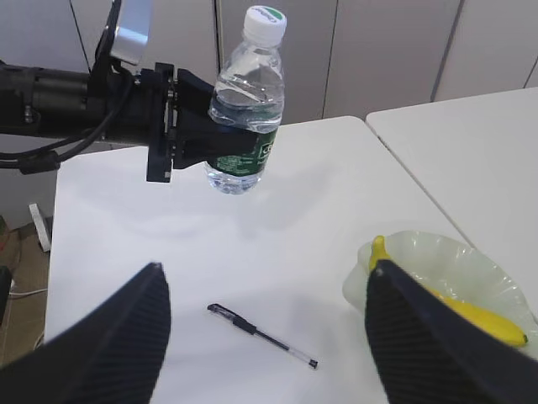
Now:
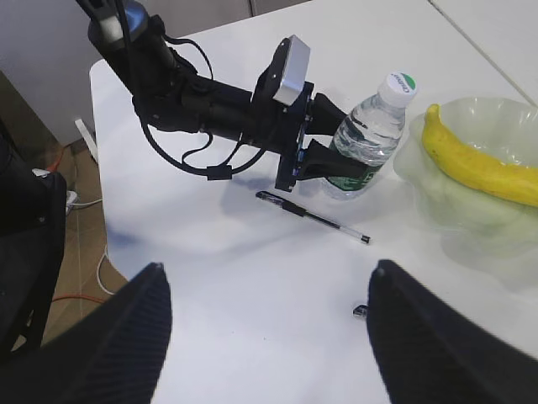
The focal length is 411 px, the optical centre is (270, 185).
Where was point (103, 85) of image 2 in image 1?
[70, 182]
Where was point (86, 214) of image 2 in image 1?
[21, 305]
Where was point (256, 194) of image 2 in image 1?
[208, 307]
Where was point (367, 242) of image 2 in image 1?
[315, 367]
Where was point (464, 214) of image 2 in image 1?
hidden
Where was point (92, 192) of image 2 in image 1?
[33, 281]
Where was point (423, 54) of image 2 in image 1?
[373, 185]
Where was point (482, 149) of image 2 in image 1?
[424, 279]
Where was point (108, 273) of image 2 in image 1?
hidden
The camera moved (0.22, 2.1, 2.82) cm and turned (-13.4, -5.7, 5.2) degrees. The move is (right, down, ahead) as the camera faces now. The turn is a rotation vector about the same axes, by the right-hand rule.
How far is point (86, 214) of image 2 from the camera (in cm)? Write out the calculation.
In image 1: (21, 305)
Lens distortion: small
With the camera's turn undone = (21, 305) rotated by (13.4, 5.7, -5.2) degrees = (89, 220)
Disparity in y = 220 - 214 = 6 px, too small to triangulate
Depth by eye ≈ 146.5 cm
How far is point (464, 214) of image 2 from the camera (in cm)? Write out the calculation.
In image 1: hidden, so can't triangulate
Depth by eye ≈ 49.3 cm
